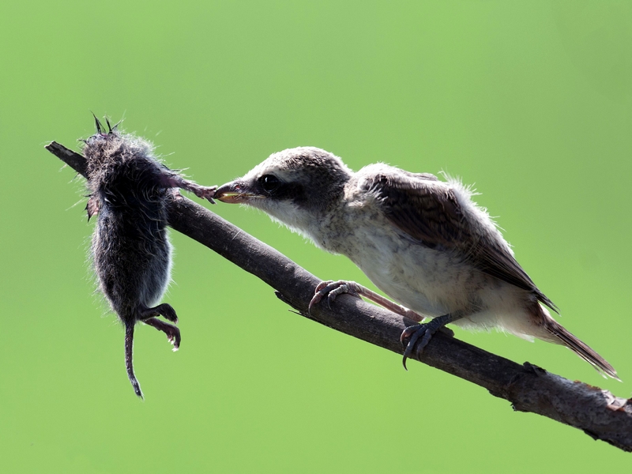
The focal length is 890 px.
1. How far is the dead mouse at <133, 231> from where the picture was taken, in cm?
31.8
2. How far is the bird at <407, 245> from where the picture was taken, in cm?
32.3
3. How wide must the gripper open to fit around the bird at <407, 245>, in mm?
53
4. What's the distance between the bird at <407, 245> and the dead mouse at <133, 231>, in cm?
9.8
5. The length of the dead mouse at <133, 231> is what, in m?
0.097
